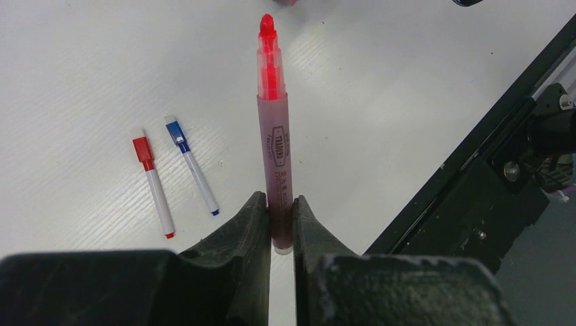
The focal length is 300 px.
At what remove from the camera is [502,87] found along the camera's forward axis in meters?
0.442

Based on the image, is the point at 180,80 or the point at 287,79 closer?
the point at 180,80

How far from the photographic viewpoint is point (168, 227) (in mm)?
297

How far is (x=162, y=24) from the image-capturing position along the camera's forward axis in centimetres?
31.2

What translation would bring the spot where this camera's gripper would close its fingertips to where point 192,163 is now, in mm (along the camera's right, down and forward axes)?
(-99, -20, 158)

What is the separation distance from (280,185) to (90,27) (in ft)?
0.995

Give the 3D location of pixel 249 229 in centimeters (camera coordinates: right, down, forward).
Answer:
(-1.4, 2.0, 9.6)

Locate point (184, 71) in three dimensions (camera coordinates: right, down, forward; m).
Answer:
(-0.116, -0.102, 0.316)

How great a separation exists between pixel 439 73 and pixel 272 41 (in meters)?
0.393

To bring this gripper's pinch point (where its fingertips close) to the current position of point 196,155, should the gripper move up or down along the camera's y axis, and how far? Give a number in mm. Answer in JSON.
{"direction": "up", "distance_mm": 28}

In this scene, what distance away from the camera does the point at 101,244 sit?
0.283m

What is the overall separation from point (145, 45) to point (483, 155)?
0.458 metres

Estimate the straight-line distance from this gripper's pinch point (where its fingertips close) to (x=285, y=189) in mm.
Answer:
30

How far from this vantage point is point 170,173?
0.304 metres

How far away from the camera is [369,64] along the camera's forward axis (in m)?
0.379

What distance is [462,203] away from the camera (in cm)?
40.5

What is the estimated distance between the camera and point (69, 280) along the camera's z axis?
0.033 metres

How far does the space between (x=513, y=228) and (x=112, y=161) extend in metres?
0.528

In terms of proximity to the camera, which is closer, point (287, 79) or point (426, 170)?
point (287, 79)

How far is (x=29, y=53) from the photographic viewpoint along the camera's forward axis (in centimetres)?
27.8

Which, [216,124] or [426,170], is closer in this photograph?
[216,124]

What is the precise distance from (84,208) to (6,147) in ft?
0.284

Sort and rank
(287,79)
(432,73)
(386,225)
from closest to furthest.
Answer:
(287,79) < (386,225) < (432,73)

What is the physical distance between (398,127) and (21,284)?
0.397m

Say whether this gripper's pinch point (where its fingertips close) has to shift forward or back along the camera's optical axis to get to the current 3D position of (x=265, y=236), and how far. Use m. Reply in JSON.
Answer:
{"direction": "back", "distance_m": 0.039}

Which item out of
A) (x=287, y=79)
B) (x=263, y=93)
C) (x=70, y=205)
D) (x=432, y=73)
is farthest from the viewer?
(x=432, y=73)

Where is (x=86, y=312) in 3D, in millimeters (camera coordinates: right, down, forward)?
(-21, 15, 30)
